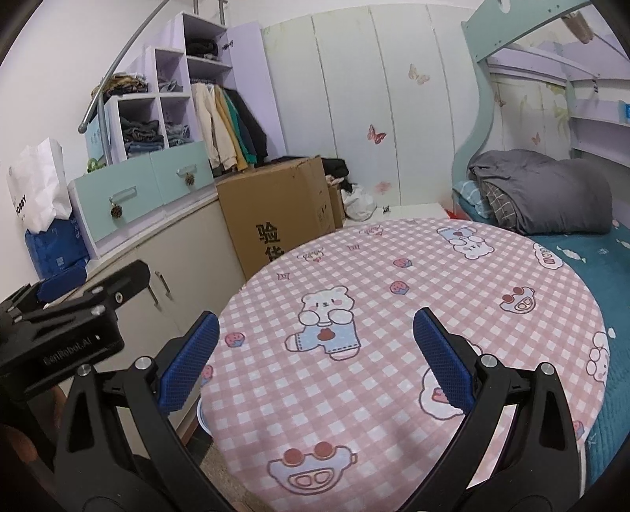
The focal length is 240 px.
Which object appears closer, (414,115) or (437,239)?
(437,239)

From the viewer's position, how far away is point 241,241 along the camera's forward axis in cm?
115.1

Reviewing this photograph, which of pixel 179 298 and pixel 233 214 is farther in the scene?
pixel 233 214

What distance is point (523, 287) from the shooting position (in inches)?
9.38

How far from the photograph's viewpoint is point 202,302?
0.959 meters

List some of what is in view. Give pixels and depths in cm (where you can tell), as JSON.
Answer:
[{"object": "bed", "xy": [591, 256]}, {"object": "pink checked tablecloth", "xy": [394, 284], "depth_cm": 32.8}]

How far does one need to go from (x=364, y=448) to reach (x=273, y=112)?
1.706 meters

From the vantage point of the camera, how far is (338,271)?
1.290 feet

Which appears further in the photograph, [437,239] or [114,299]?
[437,239]

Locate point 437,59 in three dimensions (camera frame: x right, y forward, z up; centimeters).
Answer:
(77.1, 107.5, 117.3)

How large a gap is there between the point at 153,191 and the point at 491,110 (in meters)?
1.950

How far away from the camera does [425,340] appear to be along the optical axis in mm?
97

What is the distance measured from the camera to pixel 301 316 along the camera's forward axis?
30.6 cm

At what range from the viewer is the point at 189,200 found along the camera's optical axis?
3.418 feet

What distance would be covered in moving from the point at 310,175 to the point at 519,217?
37.44 inches

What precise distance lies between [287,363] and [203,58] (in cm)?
162.9

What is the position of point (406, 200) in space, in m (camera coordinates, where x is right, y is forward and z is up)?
(0.616, 1.565, 0.286)

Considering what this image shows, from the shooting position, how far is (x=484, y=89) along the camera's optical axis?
3.437ft
